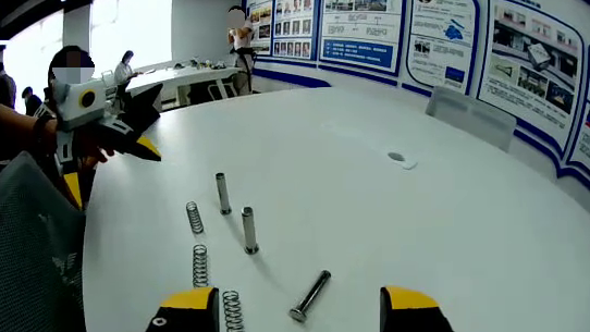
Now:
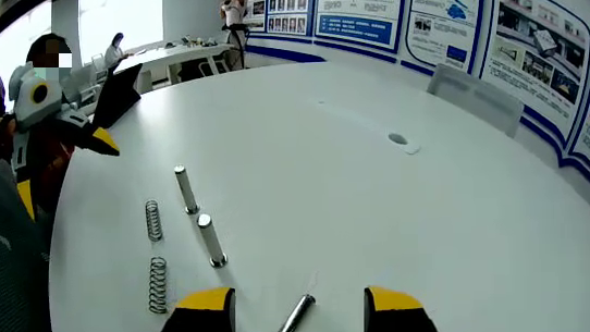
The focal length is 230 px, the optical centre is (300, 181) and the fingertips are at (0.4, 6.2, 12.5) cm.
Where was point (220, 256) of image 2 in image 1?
[254, 244]
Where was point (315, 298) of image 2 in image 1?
[331, 274]
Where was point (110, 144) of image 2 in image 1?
[153, 150]
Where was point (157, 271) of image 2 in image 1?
[199, 256]
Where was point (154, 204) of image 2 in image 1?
[193, 204]
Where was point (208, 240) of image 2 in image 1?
[246, 228]
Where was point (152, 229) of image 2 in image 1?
[194, 224]
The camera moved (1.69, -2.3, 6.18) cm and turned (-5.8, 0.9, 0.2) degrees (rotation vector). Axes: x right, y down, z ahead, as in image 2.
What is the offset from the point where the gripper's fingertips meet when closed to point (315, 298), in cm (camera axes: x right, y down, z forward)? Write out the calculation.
In image 1: (331, 274)
Lens distortion: too large to triangulate
Depth by eye: about 17.5 cm
Right of the camera: about 1.3 cm
Down from the camera: about 9.8 cm
From the fingertips = (right, down, depth) - fingertips = (1.3, 9.8, 17.5) - (0.4, 6.2, 12.5) = (0.9, 3.6, 5.0) cm
Between the fingers? no
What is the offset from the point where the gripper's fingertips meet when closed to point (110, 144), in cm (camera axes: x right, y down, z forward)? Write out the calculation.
In image 1: (153, 150)
Lens distortion: too large to triangulate
Depth by eye: about 20.5 cm
Right of the camera: about -22.9 cm
Down from the camera: about -4.5 cm
From the fingertips = (right, down, depth) - fingertips = (-22.9, -4.5, 20.5) - (0.4, 6.2, 12.5) = (-23.3, -10.7, 8.0) cm
Between the fingers? no
